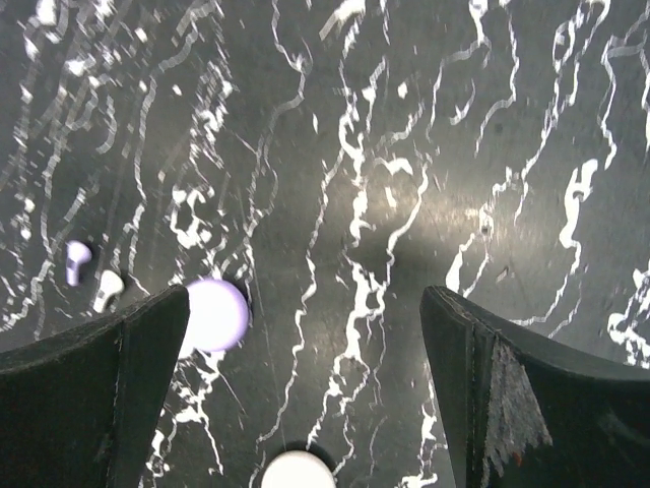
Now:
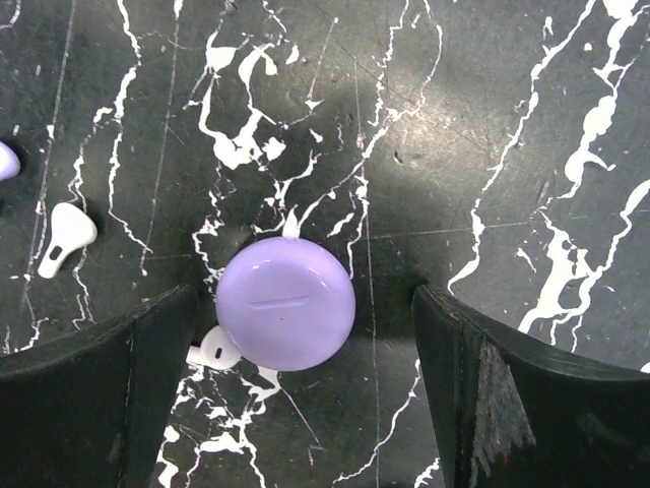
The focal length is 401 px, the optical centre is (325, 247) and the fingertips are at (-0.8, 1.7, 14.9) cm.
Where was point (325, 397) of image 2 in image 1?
[245, 378]
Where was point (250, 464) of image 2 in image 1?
[205, 430]
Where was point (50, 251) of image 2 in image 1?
[100, 295]
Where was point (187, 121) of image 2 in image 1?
[165, 226]
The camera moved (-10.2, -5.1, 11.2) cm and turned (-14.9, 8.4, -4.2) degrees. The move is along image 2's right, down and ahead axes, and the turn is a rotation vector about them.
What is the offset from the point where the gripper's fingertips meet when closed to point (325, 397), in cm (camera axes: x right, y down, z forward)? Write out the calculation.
In image 1: (245, 378)
Lens distortion: small
Without the rotation = (245, 378) rotated by (14.9, -8.4, 4.2) degrees = (181, 264)
Shift in x = 181 - 325 = -144 px
Pixels from centre = 181 - 325 = -144 px
Depth = (focal length * move right - pixels from centre * move ahead) / shift = (401 * (-10.2) - (-144) * 11.2) / (-144) = (-4090.2 - (-1612.8)) / (-144) = -2477.4 / (-144) = 17.2 cm
Right of the camera = (x - centre x) * depth / focal length = (325 - 325) * 17.2 / 401 = 0.0 cm
Down from the camera = (y - centre y) * depth / focal length = (397 - 247) * 17.2 / 401 = 6.4 cm
Offset = (right, down, depth) - fingertips = (0.0, 6.4, 17.2) - (-0.8, 1.7, 14.9) = (0.8, 4.7, 2.3) cm
If I closed now, would that point be between the fingertips? no
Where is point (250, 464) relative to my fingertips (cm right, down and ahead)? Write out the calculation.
In image 1: (205, 430)
Lens distortion: small
Without the rotation = (205, 430) rotated by (14.9, -8.4, 4.2) degrees = (140, 311)
Shift in y = 311 - 464 = -153 px
Pixels from centre = 311 - 247 = 64 px
Depth = (focal length * move down - pixels from centre * move ahead) / shift = (401 * (-5.1) - 64 * 11.2) / (-153) = (-2045.1 - 716.8) / (-153) = -2761.9 / (-153) = 18.1 cm
Right of the camera = (x - centre x) * depth / focal length = (250 - 325) * 18.1 / 401 = -3.4 cm
Down from the camera = (y - centre y) * depth / focal length = (464 - 247) * 18.1 / 401 = 9.8 cm
Offset = (right, down, depth) - fingertips = (-3.4, 9.8, 18.1) - (-0.8, 1.7, 14.9) = (-2.6, 8.1, 3.2) cm
If I closed now, would that point be between the fingertips? no
